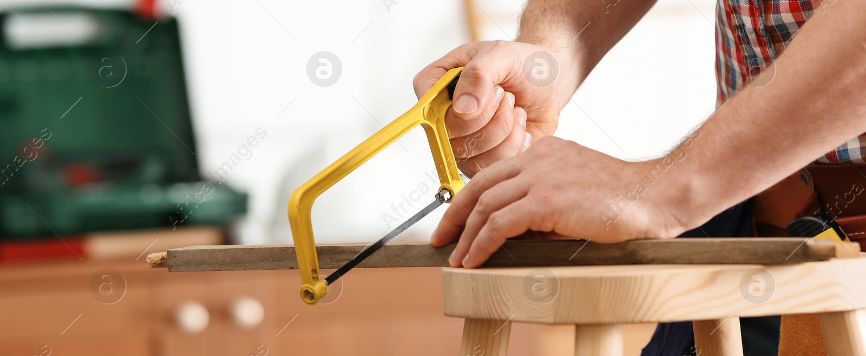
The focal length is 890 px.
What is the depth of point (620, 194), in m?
0.619
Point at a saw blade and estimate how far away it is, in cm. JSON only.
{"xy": [387, 238], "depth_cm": 76.1}
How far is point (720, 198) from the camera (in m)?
0.617
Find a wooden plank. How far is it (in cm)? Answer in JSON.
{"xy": [511, 253], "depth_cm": 66.2}
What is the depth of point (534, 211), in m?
0.626
